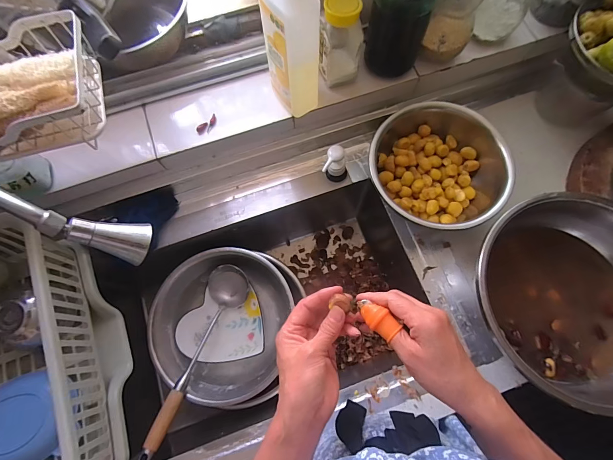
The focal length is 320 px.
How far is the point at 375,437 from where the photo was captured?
35.6cm

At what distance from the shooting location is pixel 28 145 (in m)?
0.40

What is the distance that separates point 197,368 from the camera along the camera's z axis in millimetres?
648

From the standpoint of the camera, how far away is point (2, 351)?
1.791 ft

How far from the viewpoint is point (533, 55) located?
0.63 metres

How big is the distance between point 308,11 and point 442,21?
289mm

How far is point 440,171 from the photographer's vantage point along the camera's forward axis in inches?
23.94

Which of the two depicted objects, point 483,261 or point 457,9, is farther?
point 457,9

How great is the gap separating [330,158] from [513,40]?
0.42m

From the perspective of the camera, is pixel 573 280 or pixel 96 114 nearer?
pixel 96 114

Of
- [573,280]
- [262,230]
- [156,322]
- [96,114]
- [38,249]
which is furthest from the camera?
[262,230]

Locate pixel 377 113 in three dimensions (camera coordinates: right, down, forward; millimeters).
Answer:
(141, -234, 632)

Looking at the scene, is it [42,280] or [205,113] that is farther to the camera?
[205,113]

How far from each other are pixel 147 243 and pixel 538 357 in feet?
1.99

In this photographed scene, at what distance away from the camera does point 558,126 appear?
2.113ft

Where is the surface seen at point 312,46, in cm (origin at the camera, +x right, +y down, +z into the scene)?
(0.8, -25.8, 44.7)

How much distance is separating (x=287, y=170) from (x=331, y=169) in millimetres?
99

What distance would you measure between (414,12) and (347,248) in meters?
0.51

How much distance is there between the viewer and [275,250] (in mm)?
820

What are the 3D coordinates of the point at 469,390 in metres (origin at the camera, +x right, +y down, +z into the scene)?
(0.145, 0.142, 0.276)

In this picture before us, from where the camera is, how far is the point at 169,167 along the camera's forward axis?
592 millimetres

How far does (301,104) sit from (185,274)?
40.2cm

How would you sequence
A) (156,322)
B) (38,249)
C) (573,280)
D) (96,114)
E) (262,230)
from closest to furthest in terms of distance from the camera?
(96,114), (38,249), (573,280), (156,322), (262,230)
